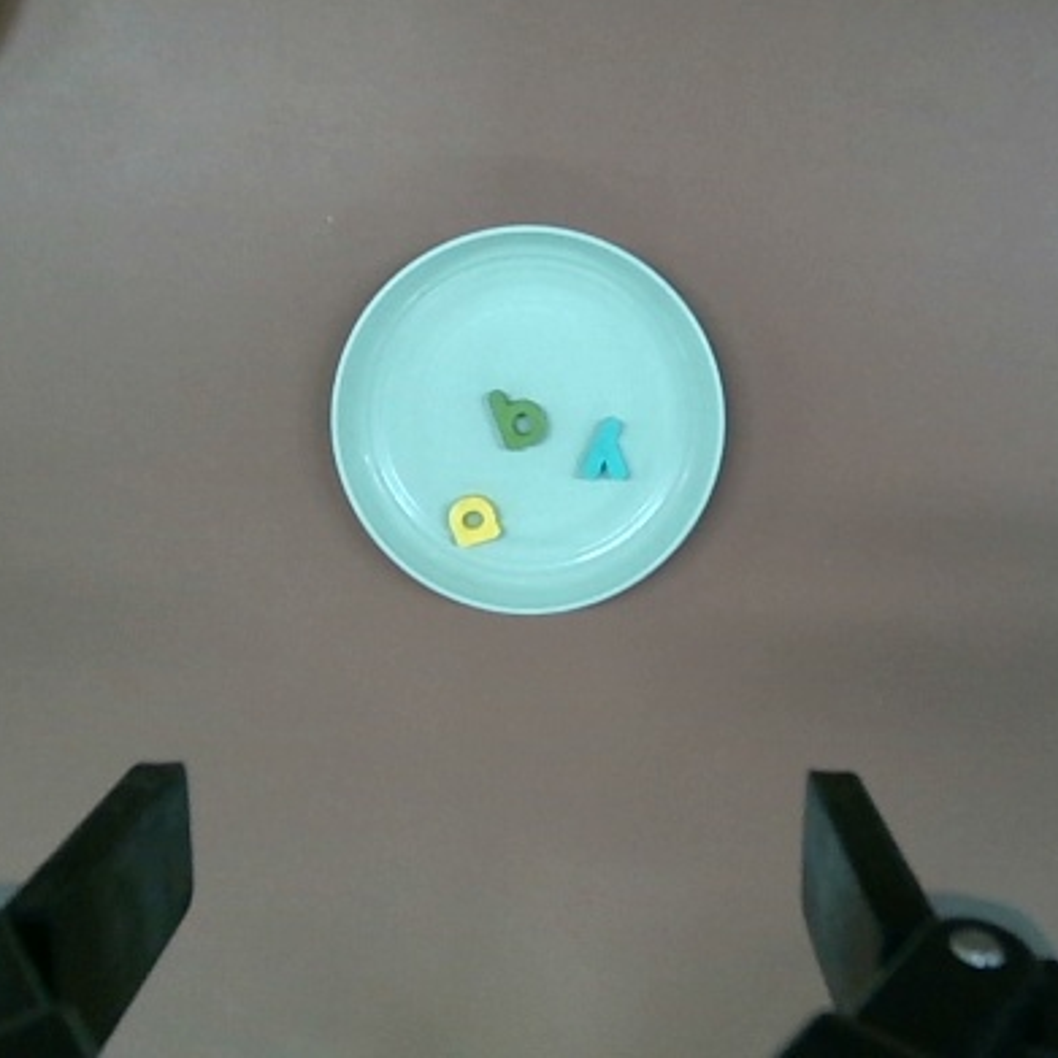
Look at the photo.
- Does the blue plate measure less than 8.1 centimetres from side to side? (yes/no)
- no
